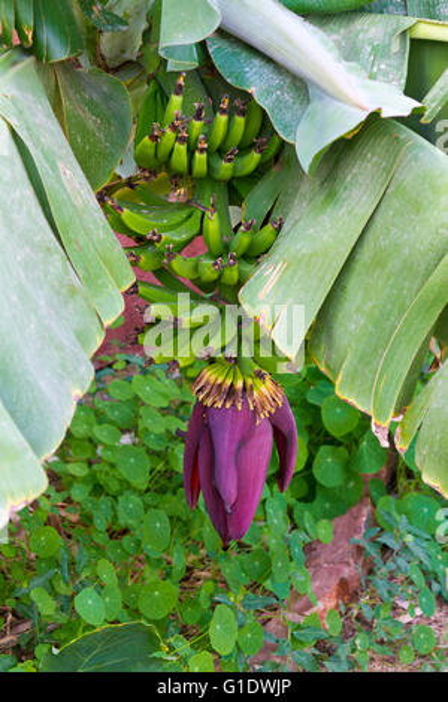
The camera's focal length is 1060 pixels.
Of the pair the purple banana flower and the round green leaf at pixel (223, 629), the one farther out is the round green leaf.
Of the pair the spot at pixel (251, 408) and the spot at pixel (30, 472), the one farther out is the spot at pixel (251, 408).
In camera coordinates, the banana bunch has a depth of 5 ft.
The scene depth at the green banana at pixel (212, 230) is 5 ft.
The scene depth at the spot at pixel (263, 409) is 5 ft.
